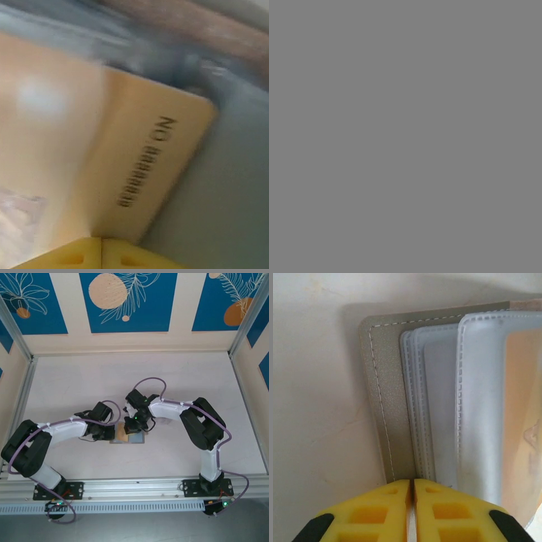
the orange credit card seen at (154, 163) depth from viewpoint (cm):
7.6
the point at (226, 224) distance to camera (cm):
8.4
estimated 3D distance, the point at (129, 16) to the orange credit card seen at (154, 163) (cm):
2.9
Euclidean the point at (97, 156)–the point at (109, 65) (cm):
1.9
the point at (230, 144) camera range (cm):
7.5
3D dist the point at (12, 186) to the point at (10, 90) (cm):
2.3
